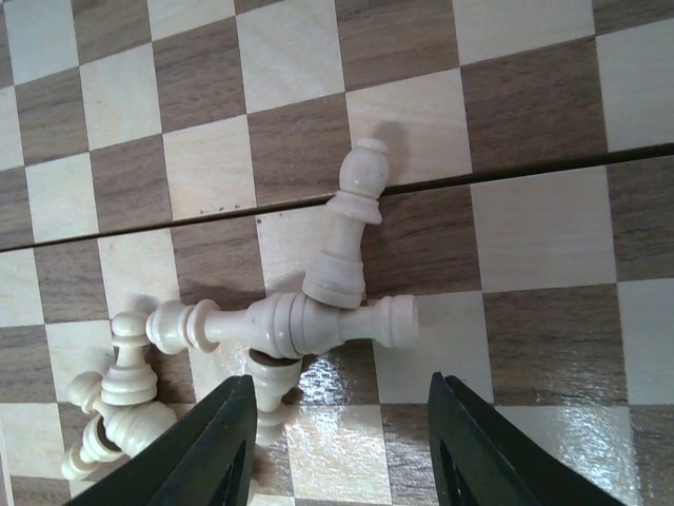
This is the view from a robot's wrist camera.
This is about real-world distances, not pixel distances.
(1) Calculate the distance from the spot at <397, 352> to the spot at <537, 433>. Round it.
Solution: 0.04 metres
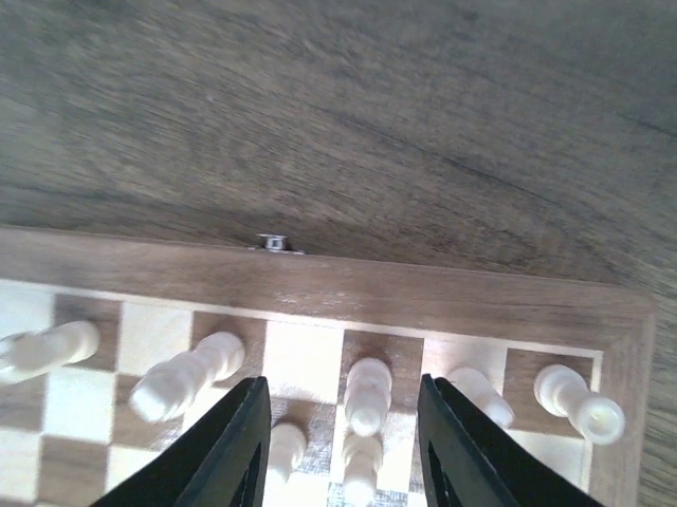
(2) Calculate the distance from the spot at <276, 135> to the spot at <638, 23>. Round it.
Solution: 0.16 metres
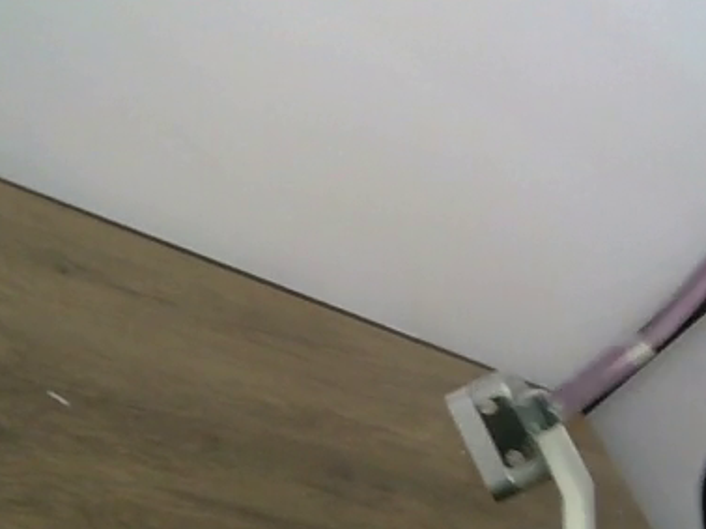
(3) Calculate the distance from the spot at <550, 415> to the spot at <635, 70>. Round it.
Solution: 0.63 metres
